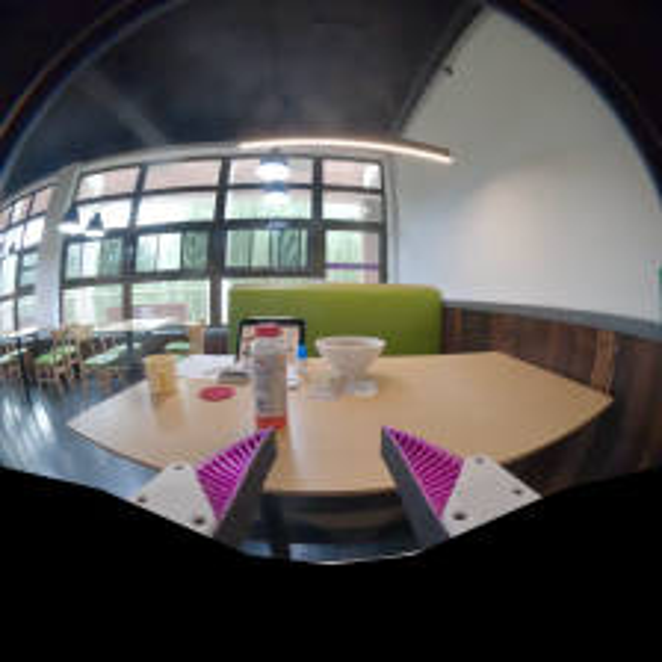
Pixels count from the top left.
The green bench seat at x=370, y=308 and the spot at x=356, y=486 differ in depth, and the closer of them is the spot at x=356, y=486.
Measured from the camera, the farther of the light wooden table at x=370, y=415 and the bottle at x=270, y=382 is the light wooden table.
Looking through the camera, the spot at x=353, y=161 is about 3.2 meters away.
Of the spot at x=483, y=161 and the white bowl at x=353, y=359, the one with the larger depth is the spot at x=483, y=161.
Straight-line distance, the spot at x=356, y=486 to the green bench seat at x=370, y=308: 1.3 meters.
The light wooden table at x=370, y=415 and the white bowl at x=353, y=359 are 0.2 meters apart.
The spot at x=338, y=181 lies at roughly 3.2 meters from the camera.
